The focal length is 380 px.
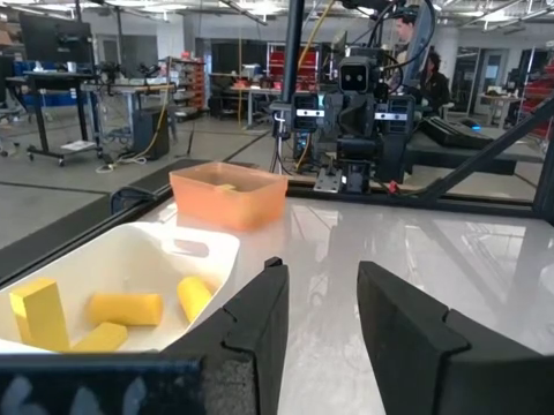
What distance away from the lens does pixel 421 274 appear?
478 mm

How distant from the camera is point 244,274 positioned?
0.467 metres

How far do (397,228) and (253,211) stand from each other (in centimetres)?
23.6

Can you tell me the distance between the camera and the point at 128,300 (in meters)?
0.368

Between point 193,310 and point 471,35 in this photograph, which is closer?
point 193,310

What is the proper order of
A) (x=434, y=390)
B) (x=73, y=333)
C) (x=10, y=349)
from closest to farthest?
(x=434, y=390) → (x=10, y=349) → (x=73, y=333)

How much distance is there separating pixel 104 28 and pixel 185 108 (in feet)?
4.373

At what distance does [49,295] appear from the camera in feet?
0.991

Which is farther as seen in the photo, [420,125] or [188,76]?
[188,76]

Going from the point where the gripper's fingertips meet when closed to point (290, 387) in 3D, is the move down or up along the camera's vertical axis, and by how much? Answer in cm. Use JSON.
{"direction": "down", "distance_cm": 13.1}

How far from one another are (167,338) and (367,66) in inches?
19.23

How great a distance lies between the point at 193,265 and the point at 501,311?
356 millimetres

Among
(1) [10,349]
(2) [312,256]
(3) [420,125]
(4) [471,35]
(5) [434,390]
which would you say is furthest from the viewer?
(4) [471,35]

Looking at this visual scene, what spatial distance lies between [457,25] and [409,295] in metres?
4.680

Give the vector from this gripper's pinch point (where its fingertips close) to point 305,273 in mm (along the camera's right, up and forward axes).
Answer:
(22, -64, 363)

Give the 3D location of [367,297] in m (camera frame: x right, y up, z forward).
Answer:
(0.023, -0.023, 0.093)

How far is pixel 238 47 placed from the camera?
4618mm

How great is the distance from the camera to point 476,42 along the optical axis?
12.799 feet

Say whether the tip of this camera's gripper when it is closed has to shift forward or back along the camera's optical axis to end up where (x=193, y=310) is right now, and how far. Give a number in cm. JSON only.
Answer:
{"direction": "forward", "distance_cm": 26.0}

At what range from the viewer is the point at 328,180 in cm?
76.6

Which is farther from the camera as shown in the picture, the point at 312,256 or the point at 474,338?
the point at 312,256

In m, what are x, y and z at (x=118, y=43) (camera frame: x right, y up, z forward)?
(-1.911, 1.986, 4.575)

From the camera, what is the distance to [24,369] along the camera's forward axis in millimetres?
36

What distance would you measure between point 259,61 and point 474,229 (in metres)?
4.500

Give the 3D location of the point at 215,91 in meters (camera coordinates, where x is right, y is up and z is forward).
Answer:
(-0.769, 1.454, 4.728)

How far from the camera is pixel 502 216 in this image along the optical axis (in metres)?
0.675

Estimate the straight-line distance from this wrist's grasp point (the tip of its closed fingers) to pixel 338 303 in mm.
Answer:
323
